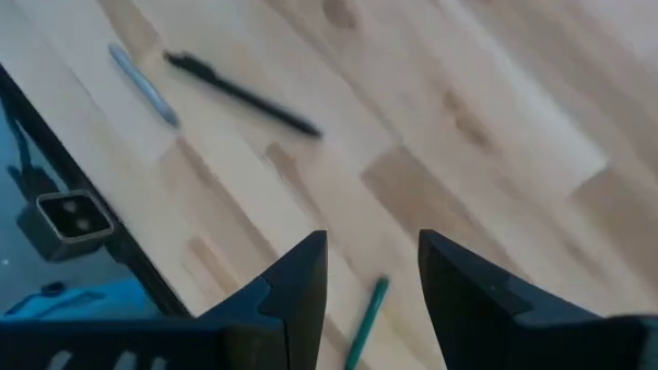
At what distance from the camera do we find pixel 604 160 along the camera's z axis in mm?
222

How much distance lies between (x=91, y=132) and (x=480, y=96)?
1.040 feet

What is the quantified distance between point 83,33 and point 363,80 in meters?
0.246

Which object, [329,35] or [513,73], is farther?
[329,35]

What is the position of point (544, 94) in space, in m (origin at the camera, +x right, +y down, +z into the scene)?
(0.143, -0.060, 0.228)

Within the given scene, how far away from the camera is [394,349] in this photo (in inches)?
10.27

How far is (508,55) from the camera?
23.2 centimetres

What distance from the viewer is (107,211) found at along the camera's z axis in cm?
30.5

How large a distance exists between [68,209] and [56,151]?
0.251ft

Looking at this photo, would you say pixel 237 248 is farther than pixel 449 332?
Yes

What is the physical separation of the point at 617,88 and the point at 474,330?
0.766 ft

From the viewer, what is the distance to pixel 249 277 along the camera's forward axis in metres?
0.284

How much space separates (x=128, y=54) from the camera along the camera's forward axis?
0.298 meters

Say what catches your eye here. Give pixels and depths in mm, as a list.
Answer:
- green pencil [363, 325]: 264 mm

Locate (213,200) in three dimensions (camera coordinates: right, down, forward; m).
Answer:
(-0.092, 0.012, 0.287)

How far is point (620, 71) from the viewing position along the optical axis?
0.713 ft

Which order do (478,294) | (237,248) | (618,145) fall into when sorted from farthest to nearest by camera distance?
(237,248), (618,145), (478,294)

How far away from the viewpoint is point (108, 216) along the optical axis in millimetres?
299
